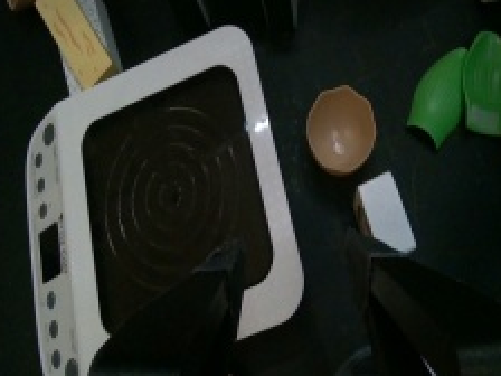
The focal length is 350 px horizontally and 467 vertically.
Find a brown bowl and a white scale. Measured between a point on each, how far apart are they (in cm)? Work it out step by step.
Brown bowl: at (343, 130), depth ≈ 23.4 cm
White scale: at (157, 184), depth ≈ 23.1 cm
Difference across the image ≈ 12.5 cm
Depth difference = 23.4 − 23.1 = 0.3 cm
Distance = √(difference across the image² + depth difference²) = √(12.5² + 0.3²) = 12.5 cm
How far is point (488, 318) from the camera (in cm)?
7.9
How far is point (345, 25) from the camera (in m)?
0.266
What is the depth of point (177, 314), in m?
0.088
